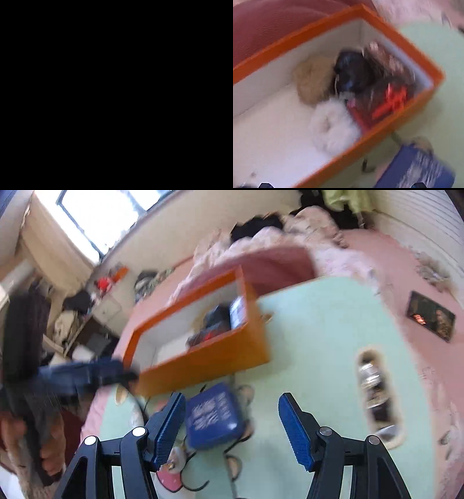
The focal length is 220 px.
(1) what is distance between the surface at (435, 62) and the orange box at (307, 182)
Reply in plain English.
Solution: In the real scene, the surface at (435, 62) and the orange box at (307, 182) are separated by 234 mm, point to point.
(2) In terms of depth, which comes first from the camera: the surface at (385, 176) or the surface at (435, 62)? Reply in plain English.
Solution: In the comparison between the surface at (385, 176) and the surface at (435, 62), the closer to the camera is the surface at (385, 176).
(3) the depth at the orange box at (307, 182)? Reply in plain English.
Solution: The photo places the orange box at (307, 182) at a depth of 164 mm.
